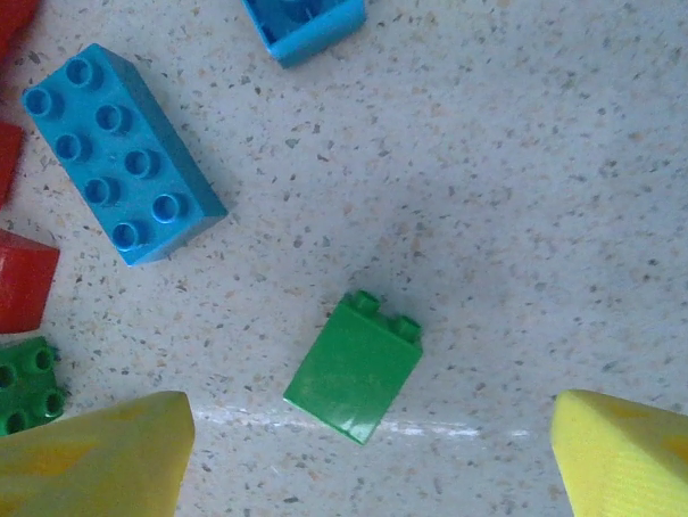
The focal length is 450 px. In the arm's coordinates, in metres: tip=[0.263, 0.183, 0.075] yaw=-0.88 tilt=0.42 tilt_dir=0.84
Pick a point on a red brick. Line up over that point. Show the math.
Red brick: pixel (24, 279)
Where the gripper would land: (380, 350)
Gap right in the picture ≈ -0.126 m
Gap up in the picture ≈ 0.021 m
Picture right, in the arm's axes = (cos(yaw), sin(yaw)) = (cos(-0.88), sin(-0.88)) = (0.637, -0.771)
Picture up, in the arm's axes = (-sin(yaw), cos(yaw)) = (0.771, 0.637)
Move = gap right × picture right + gap up × picture up = -0.126 × (0.637, -0.771) + 0.021 × (0.771, 0.637) = (-0.064, 0.111) m
New position = tip + move = (0.263, 0.183) + (-0.064, 0.111) = (0.199, 0.294) m
Length of the move = √((-0.064)² + 0.111²) = 0.128 m
Lined up already (within 0.02 m)? 0.128 ≥ 0.02, so no
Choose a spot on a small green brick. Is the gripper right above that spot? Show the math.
Small green brick: pixel (354, 367)
Where the gripper would land: (380, 350)
Gap right in the picture ≈ -0.009 m
Gap up in the picture ≈ -0.006 m
Picture right, in the arm's axes = (cos(yaw), sin(yaw)) = (cos(-0.88), sin(-0.88)) = (0.637, -0.771)
Picture up, in the arm's axes = (-sin(yaw), cos(yaw)) = (0.771, 0.637)
Move = gap right × picture right + gap up × picture up = -0.009 × (0.637, -0.771) + (-0.006) × (0.771, 0.637) = (-0.010, 0.003) m
New position = tip + move = (0.263, 0.183) + (-0.010, 0.003) = (0.253, 0.186) m
Length of the move = √((-0.010)² + 0.003²) = 0.010 m
Lined up (within 0.02 m)? 0.010 < 0.02, so yes
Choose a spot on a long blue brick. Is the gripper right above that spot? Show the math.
Long blue brick: pixel (118, 154)
Where the gripper would land: (380, 350)
Gap right in the picture ≈ -0.081 m
Gap up in the picture ≈ 0.062 m
Picture right, in the arm's axes = (cos(yaw), sin(yaw)) = (cos(-0.88), sin(-0.88)) = (0.637, -0.771)
Picture up, in the arm's axes = (-sin(yaw), cos(yaw)) = (0.771, 0.637)
Move = gap right × picture right + gap up × picture up = -0.081 × (0.637, -0.771) + 0.062 × (0.771, 0.637) = (-0.004, 0.102) m
New position = tip + move = (0.263, 0.183) + (-0.004, 0.102) = (0.259, 0.285) m
Length of the move = √((-0.004)² + 0.102²) = 0.102 m
Lined up (within 0.02 m)? 0.102 ≥ 0.02, so no
